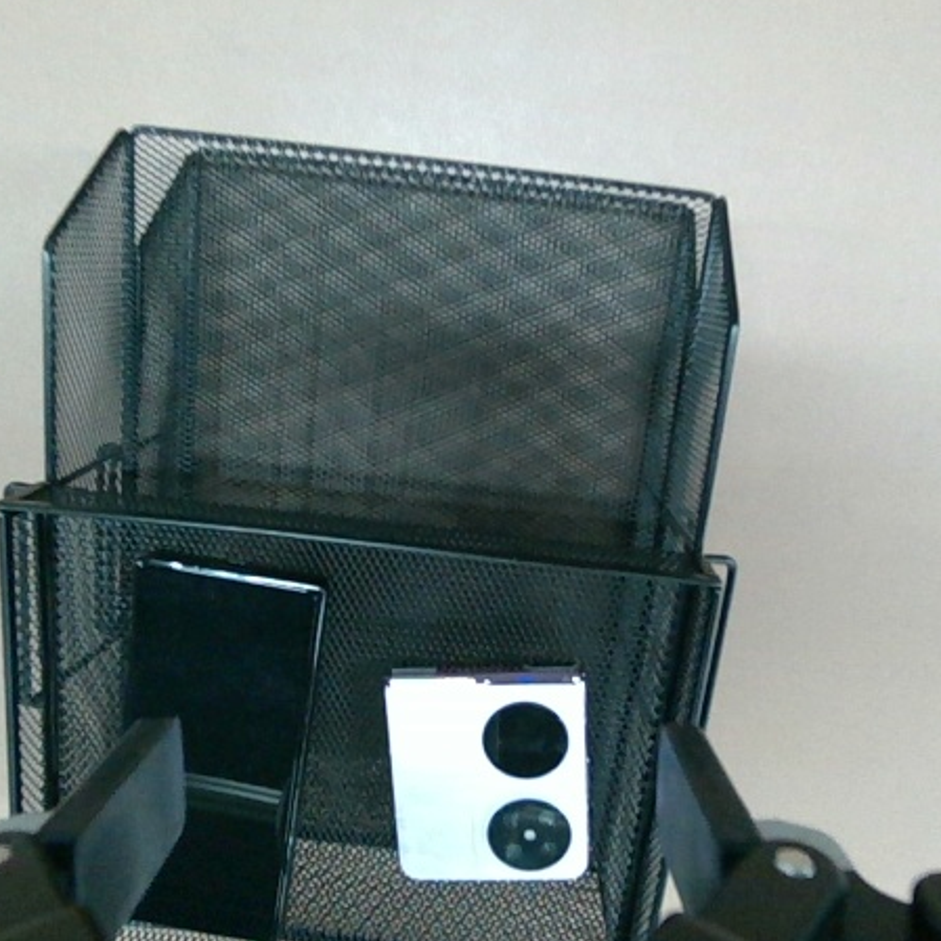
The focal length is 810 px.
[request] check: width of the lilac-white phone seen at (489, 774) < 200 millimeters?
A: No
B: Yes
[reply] B
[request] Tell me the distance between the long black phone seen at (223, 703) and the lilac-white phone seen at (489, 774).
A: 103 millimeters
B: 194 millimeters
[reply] A
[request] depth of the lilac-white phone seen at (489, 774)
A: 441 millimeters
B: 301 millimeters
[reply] B
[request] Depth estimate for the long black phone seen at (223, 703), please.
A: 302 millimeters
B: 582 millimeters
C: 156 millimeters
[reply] A
